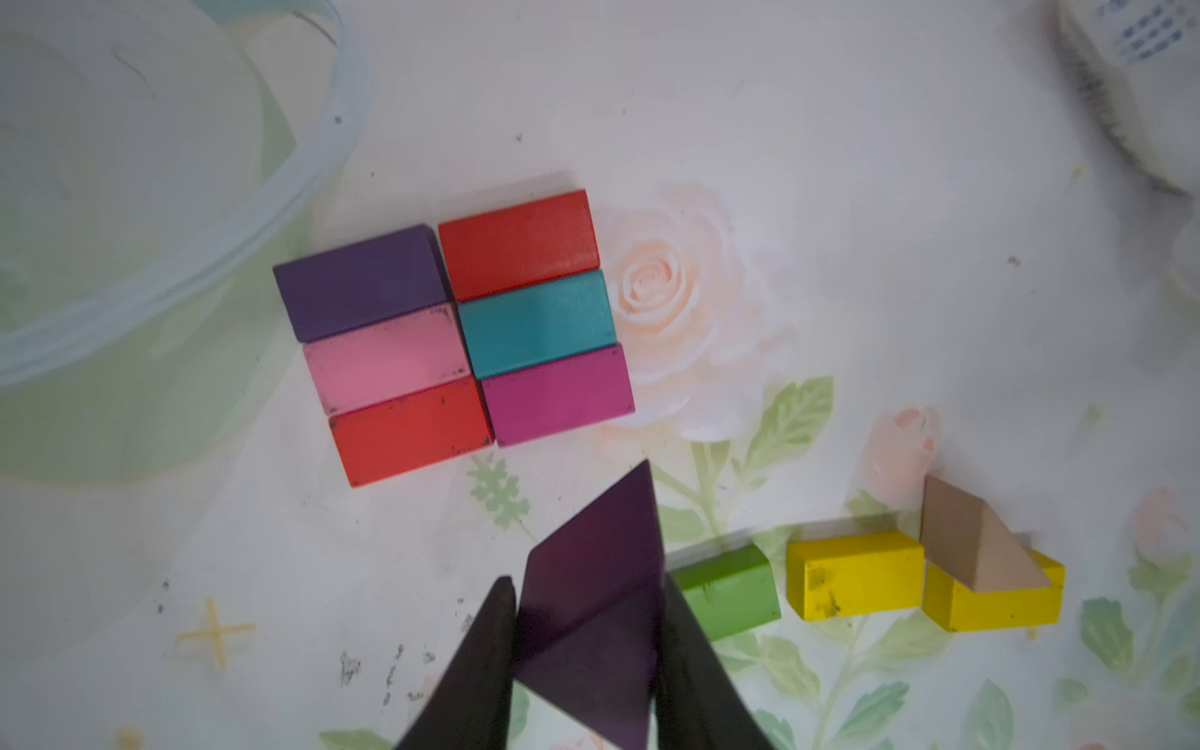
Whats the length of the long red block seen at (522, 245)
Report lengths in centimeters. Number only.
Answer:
6.2
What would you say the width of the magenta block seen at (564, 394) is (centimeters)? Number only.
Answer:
2.8
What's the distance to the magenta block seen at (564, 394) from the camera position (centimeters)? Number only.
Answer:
18.0
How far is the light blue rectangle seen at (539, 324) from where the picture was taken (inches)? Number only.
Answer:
6.9
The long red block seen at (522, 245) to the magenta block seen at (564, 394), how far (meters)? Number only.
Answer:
0.060
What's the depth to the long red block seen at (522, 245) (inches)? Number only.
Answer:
6.8
